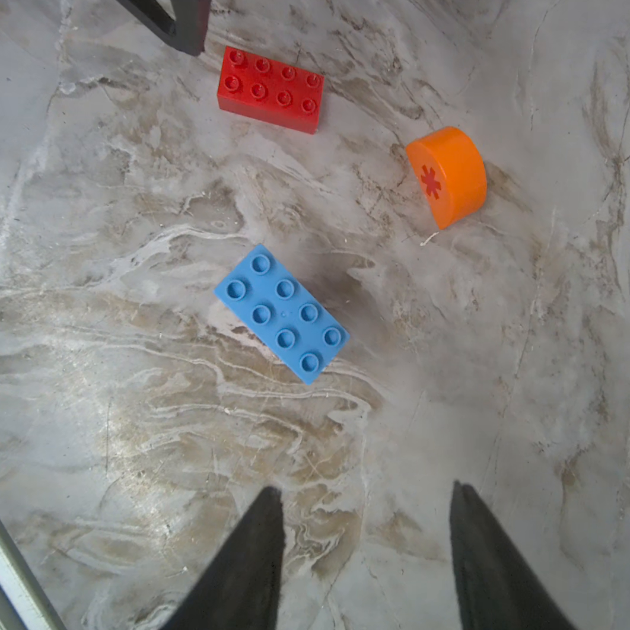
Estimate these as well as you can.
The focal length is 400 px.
which direction should the robot hand go, and how much, to face the red square straight on
No need to be exact.

Left by 7 centimeters and up by 7 centimeters.

How far forward along the tool axis does the red square sit relative to the gripper's fingertips? No need to be exact.

~21 centimeters.

